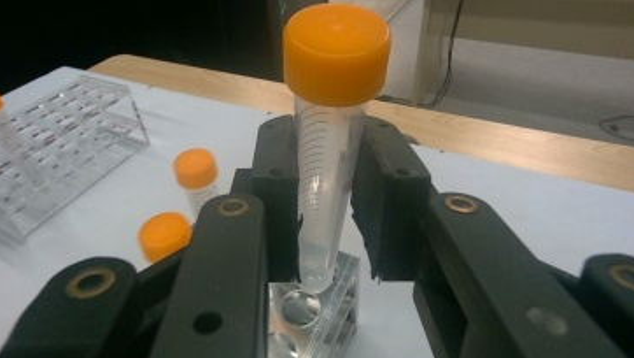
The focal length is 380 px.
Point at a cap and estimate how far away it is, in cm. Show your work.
Location: (195, 169)
Opposite edges: (174, 169), (216, 169)
Apparent size = 216 − 174 = 42 px
Actual size ≈ 2.1 cm
Distance = focal length × actual size / apparent size = 380 × 2.1 / 42 = 19.0 cm
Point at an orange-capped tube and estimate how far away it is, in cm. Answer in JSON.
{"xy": [337, 34], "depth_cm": 6.6}
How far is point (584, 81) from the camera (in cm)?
174.2
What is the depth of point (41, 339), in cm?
4.7
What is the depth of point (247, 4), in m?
1.50
